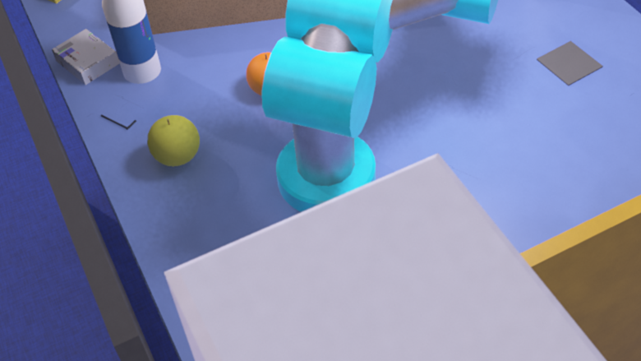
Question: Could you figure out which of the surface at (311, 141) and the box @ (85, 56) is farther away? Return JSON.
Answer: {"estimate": "box @ (85, 56)"}

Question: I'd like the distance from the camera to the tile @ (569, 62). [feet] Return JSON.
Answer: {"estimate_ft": 4}

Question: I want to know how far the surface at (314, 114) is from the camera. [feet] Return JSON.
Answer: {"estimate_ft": 3}

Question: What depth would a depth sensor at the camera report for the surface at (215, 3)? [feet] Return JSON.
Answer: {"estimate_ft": 4}

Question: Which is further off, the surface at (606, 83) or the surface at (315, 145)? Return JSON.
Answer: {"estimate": "surface at (606, 83)"}

